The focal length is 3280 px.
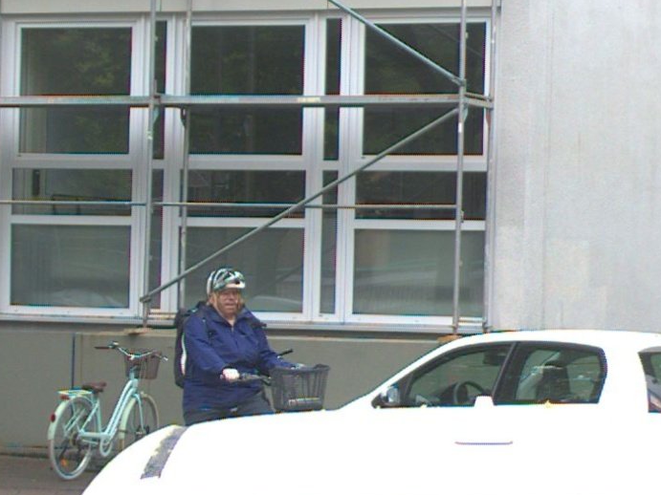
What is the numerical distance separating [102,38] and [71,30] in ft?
2.99

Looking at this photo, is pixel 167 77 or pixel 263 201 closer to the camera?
pixel 167 77

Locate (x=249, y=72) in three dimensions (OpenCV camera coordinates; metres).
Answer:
(-0.89, -1.93, 36.32)

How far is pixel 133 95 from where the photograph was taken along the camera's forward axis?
1335 inches

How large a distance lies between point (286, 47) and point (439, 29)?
3284 mm

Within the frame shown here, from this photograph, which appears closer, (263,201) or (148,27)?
(148,27)

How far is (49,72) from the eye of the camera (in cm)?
3203

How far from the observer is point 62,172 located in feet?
106

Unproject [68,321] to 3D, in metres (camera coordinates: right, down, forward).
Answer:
(-2.53, 0.72, 31.70)

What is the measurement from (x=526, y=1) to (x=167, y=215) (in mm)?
4164

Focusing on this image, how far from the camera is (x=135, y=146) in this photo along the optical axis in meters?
34.0

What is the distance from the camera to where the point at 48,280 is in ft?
105

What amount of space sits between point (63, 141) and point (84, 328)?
2659 millimetres

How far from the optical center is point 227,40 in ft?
117

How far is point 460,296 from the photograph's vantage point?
30.2 metres

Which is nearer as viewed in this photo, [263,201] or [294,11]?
[294,11]

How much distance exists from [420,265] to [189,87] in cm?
269

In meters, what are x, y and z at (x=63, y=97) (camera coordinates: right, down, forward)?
(-2.50, -1.39, 30.83)

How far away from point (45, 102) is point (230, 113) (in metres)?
4.89

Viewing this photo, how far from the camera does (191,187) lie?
31145mm

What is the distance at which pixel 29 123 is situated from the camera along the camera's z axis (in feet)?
105
